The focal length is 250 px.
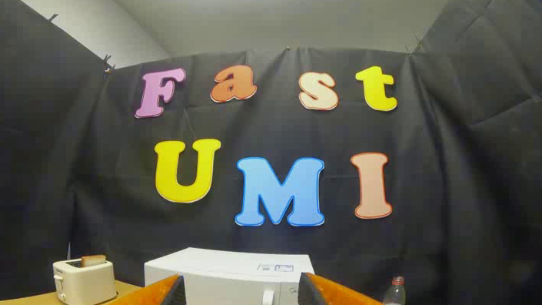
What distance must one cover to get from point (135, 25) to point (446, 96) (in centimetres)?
281.7

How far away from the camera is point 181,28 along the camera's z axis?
2.35m

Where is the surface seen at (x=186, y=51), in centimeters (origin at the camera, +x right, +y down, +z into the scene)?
(-97.7, -143.0, 270.4)

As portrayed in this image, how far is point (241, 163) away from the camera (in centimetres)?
103.2

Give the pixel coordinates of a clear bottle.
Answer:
(397,294)

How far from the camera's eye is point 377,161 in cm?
99.1

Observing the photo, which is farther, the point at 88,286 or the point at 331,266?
the point at 331,266

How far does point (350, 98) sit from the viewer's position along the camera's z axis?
1113mm

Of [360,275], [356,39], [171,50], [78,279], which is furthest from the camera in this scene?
[171,50]

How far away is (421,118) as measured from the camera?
3.311ft

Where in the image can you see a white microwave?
(231,303)

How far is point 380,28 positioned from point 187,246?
2.68 meters

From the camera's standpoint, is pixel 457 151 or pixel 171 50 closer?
pixel 457 151

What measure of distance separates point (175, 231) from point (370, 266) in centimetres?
80.9

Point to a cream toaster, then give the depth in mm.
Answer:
(84, 282), 508 mm

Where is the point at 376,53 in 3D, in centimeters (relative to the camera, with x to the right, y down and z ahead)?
(59.2, -64.0, 122.2)

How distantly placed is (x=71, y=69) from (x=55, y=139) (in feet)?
1.53

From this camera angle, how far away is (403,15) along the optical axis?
1.87 meters

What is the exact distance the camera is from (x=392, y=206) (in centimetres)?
91.7

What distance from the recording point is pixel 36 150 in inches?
30.83
